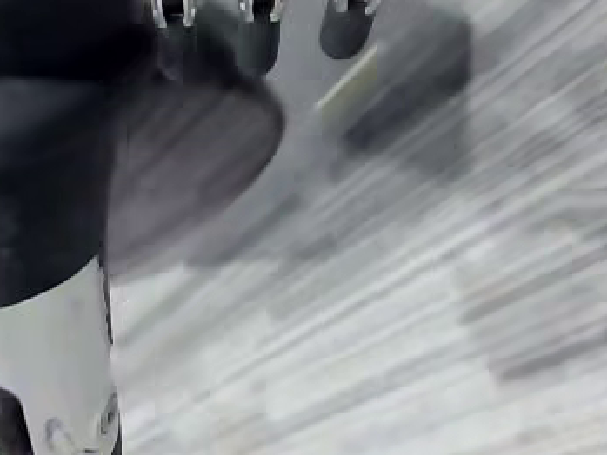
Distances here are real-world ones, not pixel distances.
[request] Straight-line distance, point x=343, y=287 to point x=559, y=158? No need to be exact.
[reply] 293 millimeters.
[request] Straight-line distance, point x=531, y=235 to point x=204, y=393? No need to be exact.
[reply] 581 millimeters.
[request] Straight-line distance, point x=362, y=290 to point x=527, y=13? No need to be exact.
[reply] 369 millimeters.
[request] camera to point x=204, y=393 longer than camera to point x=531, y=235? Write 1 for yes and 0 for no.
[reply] 1
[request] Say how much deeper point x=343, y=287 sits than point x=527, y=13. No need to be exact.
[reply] 165 millimeters.
